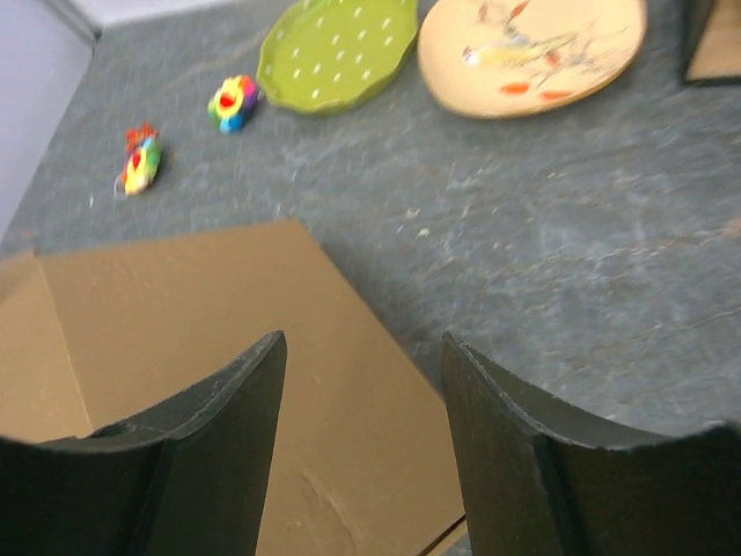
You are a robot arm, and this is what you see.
Which way the cardboard at (114, 329) moves to reach the box at (703, 68), left or right in the image: right.
the on-screen vertical direction for getting the box at (703, 68) to the cardboard at (114, 329) is down
